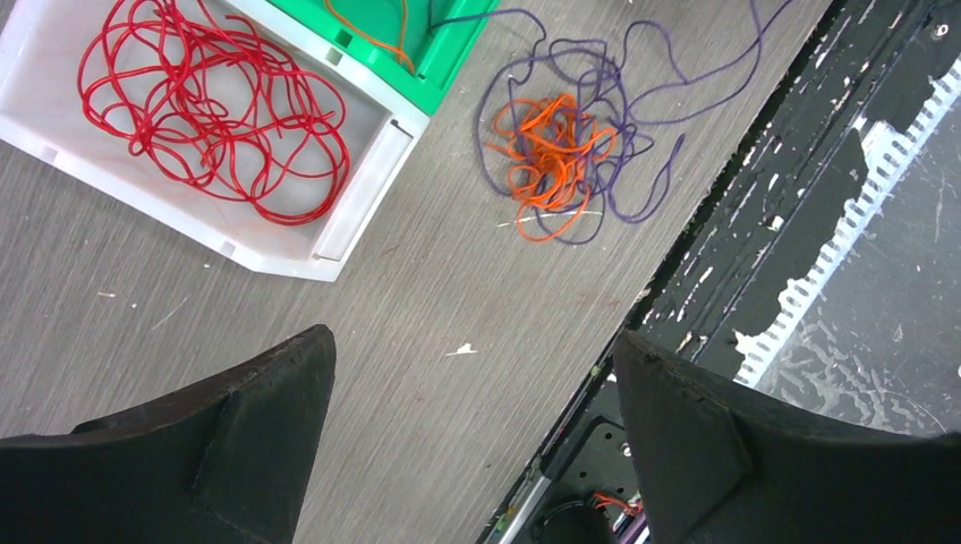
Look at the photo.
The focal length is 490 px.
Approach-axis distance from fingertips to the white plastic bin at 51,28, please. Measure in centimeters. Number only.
14.7
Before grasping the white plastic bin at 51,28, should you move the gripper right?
no
